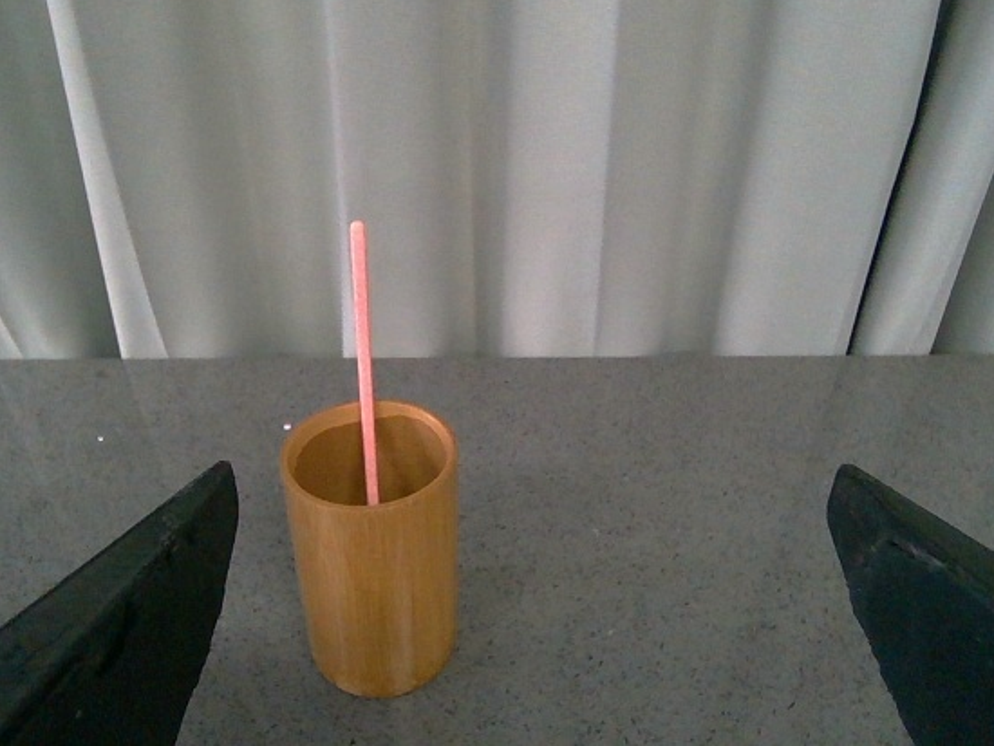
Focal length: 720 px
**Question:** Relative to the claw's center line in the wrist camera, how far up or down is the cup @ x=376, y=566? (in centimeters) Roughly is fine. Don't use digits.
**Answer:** Nineteen centimetres down

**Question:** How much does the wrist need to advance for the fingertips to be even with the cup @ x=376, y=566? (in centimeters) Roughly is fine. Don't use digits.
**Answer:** Fifteen centimetres

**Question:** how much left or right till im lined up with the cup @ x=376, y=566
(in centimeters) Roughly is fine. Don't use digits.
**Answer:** Five centimetres left

